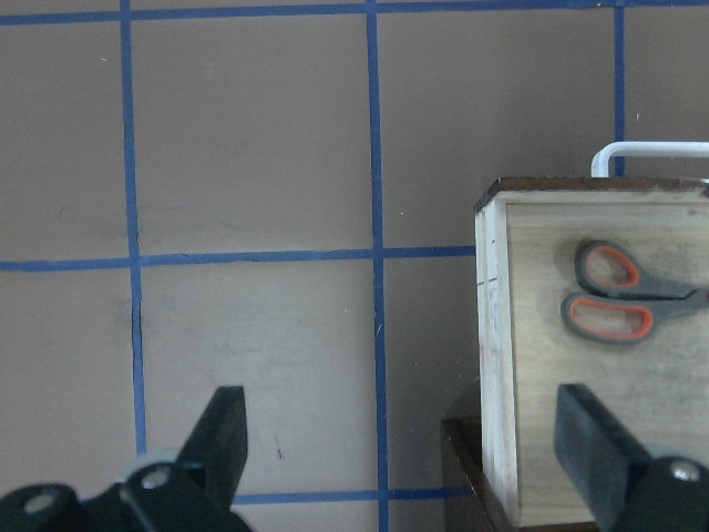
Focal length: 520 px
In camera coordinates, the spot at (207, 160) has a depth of 19.9 in.
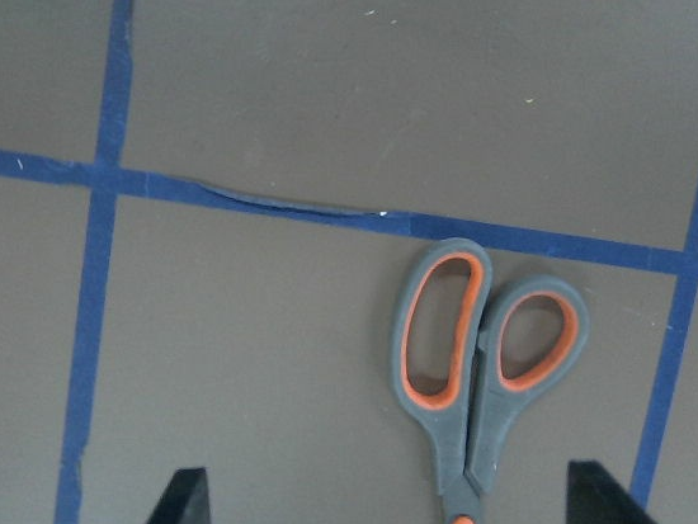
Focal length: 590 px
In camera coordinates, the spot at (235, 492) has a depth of 9.5 in.
